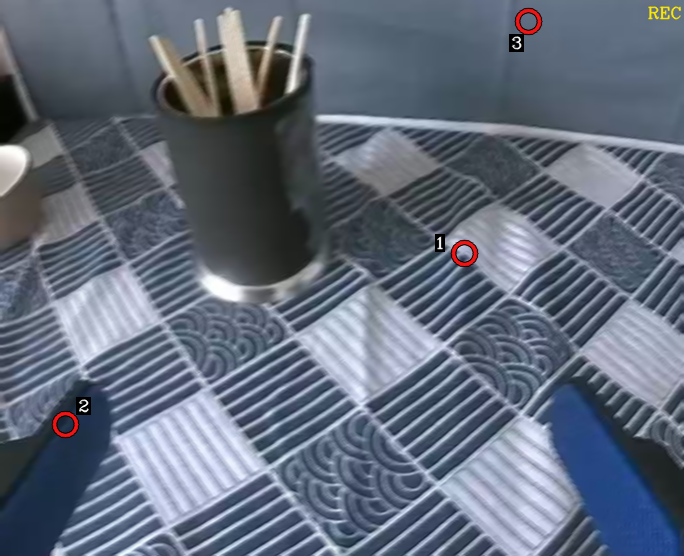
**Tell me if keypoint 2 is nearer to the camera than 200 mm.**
Yep

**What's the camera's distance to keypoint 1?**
445 mm, roughly.

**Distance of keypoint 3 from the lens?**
The camera is 453 mm from keypoint 3.

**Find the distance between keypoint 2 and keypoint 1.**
The distance is about 387 mm.

